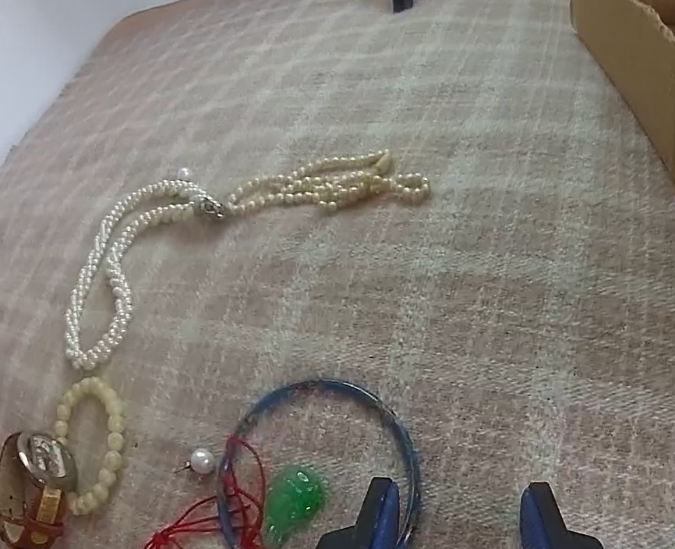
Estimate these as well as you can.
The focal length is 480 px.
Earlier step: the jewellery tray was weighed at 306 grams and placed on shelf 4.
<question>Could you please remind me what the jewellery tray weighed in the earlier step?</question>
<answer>306 grams</answer>
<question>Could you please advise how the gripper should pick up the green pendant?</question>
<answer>Grip it gently by its sides and keep the red cord from snagging on anything nearby.</answer>
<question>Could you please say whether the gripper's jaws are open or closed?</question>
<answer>The gripper's jaws are open, with a gap between them.</answer>
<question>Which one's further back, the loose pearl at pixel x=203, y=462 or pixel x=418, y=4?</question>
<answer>pixel x=418, y=4</answer>
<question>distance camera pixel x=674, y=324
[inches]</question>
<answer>4.9</answer>
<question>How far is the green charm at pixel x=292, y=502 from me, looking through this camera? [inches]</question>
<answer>5.4</answer>
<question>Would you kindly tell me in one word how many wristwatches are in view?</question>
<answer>One</answer>
